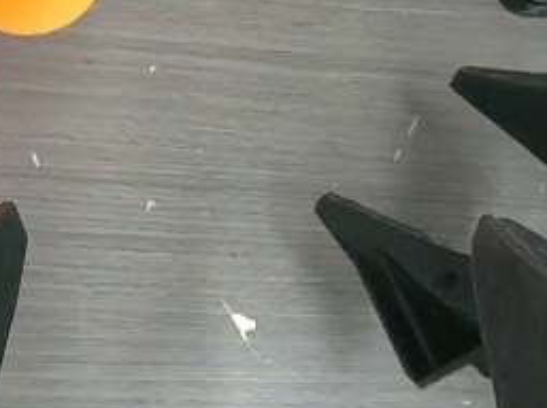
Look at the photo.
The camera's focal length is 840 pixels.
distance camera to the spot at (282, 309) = 39.4 cm
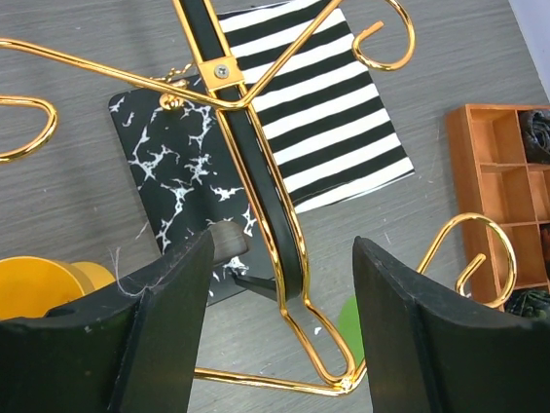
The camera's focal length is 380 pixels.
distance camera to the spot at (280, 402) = 44.9 cm
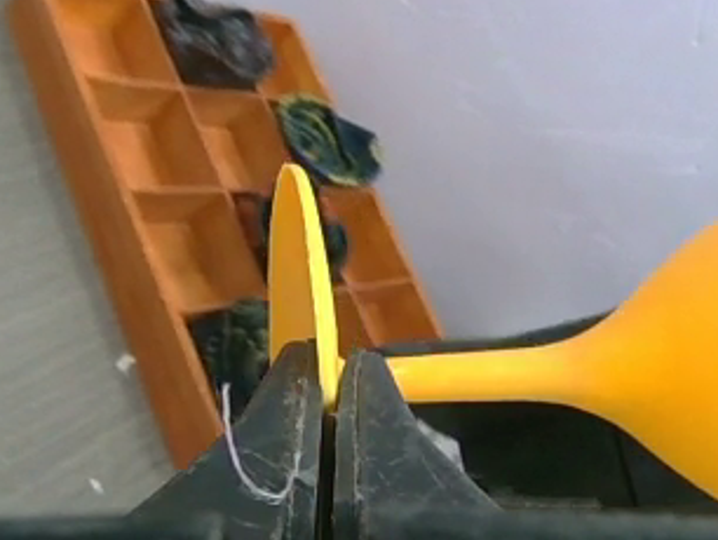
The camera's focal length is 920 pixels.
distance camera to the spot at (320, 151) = 74.2 cm
